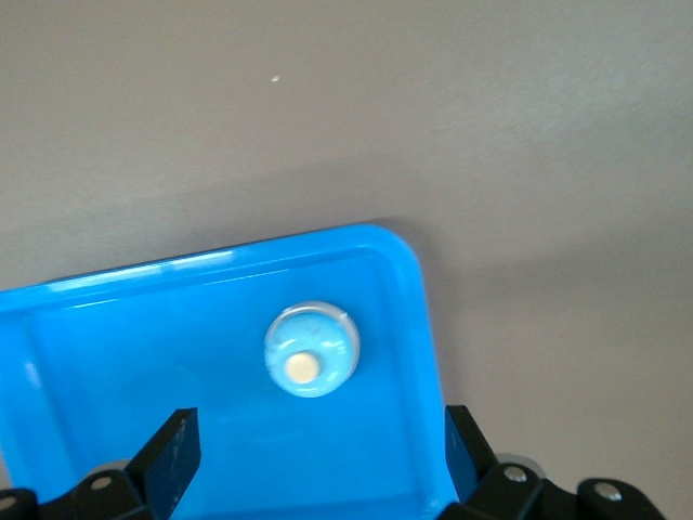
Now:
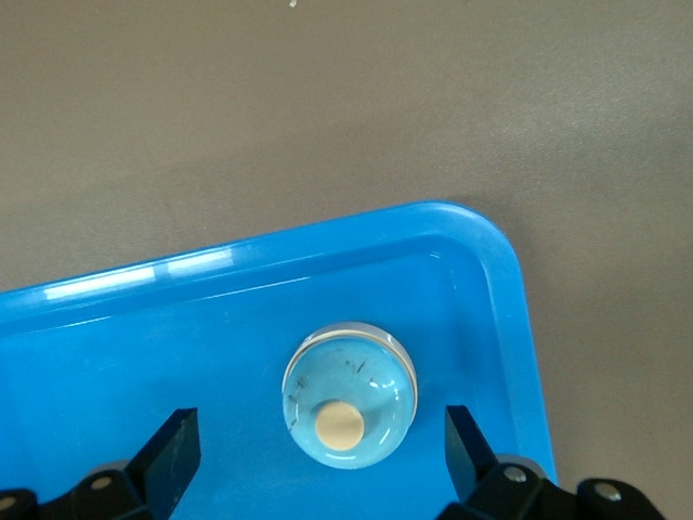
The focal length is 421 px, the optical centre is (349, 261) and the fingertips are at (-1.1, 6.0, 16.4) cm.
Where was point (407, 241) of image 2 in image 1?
[351, 250]
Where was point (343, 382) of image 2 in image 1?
[306, 341]
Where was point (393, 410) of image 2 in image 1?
[340, 359]
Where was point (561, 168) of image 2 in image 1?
[455, 200]
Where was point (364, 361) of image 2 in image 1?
[320, 327]
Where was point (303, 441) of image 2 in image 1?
[278, 379]
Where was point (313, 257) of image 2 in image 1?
[288, 259]
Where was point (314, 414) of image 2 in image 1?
[286, 361]
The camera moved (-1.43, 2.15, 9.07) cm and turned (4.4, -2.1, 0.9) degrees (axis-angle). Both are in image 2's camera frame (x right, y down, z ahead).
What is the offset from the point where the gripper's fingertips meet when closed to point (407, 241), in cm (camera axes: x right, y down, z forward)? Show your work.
In image 1: (351, 250)
Lens distortion: small
Corrected for the turn = (351, 250) rotated by (-4.4, 2.1, -0.9) degrees = (367, 282)
Shift in y = 282 - 241 = 41 px
Pixels from centre = 282 - 261 = 21 px
Depth = (focal length * move down - pixels from centre * move ahead) / shift = (421 * 2.15 - 21 * 9.07) / 41 = (905.15 - 190.47) / 41 = 714.68 / 41 = 17.4 cm
Right of the camera = (x - centre x) * depth / focal length = (407 - 349) * 17.4 / 421 = 2.4 cm
Down from the camera = (y - centre y) * depth / focal length = (241 - 261) * 17.4 / 421 = -0.8 cm
From the fingertips = (right, down, depth) - fingertips = (2.4, -0.8, 17.4) - (-1.1, 6.0, 16.4) = (3.5, -6.8, 1.0) cm
Between the fingers? no
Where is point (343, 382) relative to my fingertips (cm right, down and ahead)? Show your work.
In image 1: (306, 341)
Lens distortion: small
Corrected for the turn = (306, 341) rotated by (-4.4, 2.1, -0.9) degrees = (322, 375)
Shift in x = 322 - 343 = -21 px
Pixels from centre = 322 - 349 = -27 px
Depth = (focal length * move right - pixels from centre * move ahead) / shift = (421 * (-1.43) - (-27) * 9.07) / (-21) = (-602.03 - (-244.89)) / (-21) = -357.14 / (-21) = 17.0 cm
Right of the camera = (x - centre x) * depth / focal length = (343 - 349) * 17.0 / 421 = -0.2 cm
Down from the camera = (y - centre y) * depth / focal length = (382 - 261) * 17.0 / 421 = 4.9 cm
From the fingertips = (right, down, depth) - fingertips = (-0.2, 4.9, 17.0) - (-1.1, 6.0, 16.4) = (0.9, -1.1, 0.6) cm
Between the fingers? maybe
